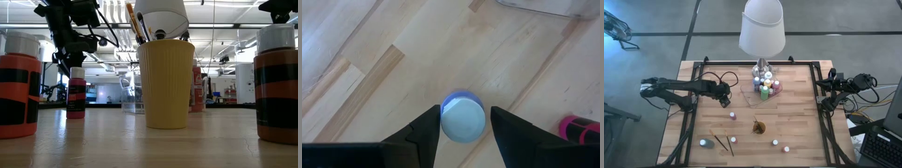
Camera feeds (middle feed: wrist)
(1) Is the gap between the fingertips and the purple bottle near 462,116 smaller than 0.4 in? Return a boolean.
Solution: False
